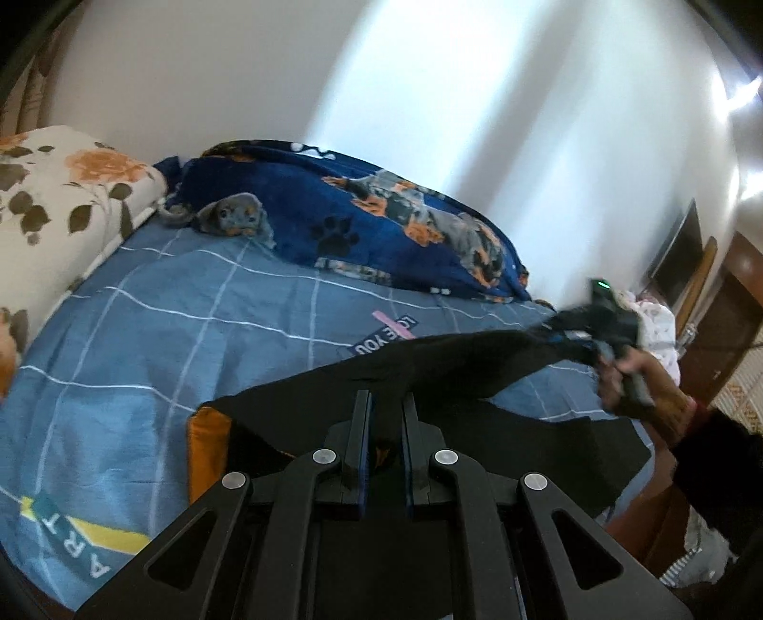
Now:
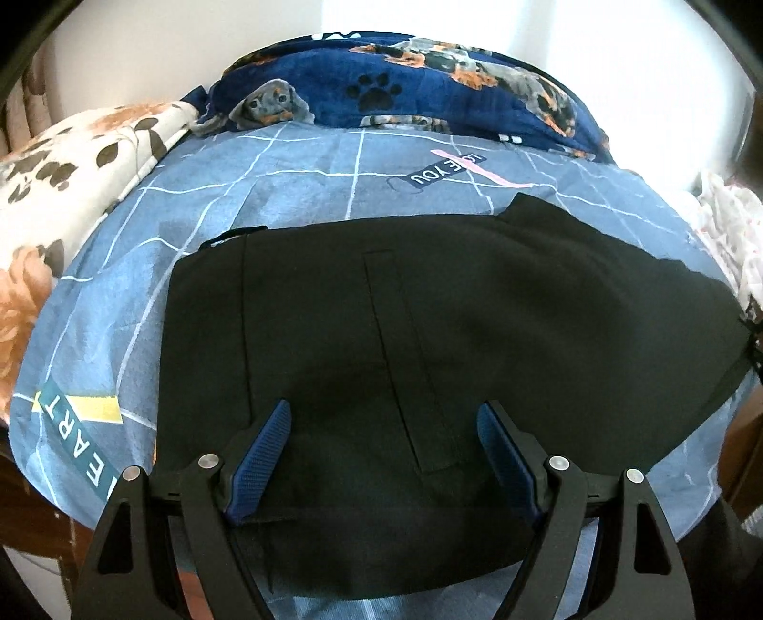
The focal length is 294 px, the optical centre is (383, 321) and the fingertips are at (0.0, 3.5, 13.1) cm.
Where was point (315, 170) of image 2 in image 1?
[278, 330]
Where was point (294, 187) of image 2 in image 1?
[262, 348]
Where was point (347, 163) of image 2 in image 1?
[303, 322]
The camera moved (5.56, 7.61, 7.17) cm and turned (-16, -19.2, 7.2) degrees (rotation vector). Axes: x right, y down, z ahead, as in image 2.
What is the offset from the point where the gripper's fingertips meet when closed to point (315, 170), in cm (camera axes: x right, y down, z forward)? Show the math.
Match in image 1: (278, 330)
Lens distortion: too large to triangulate
Depth by eye ≈ 26.7 cm
Right of the camera ≈ -6.9 cm
Down from the camera ≈ -15.4 cm
Offset = (right, down, depth) - fingertips = (-6.9, -15.4, 26.7) - (0.0, 3.5, 13.1) = (-6.9, -18.9, 13.6) cm
Between the fingers? no
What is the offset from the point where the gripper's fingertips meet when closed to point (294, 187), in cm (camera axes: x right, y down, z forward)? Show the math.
Match in image 1: (262, 348)
Lens distortion: too large to triangulate
Depth by eye ≈ 24.4 cm
Right of the camera ≈ -8.2 cm
Down from the camera ≈ -12.4 cm
Offset = (right, down, depth) - fingertips = (-8.2, -12.4, 24.4) - (0.0, 3.5, 13.1) = (-8.2, -15.9, 11.3) cm
Between the fingers? no
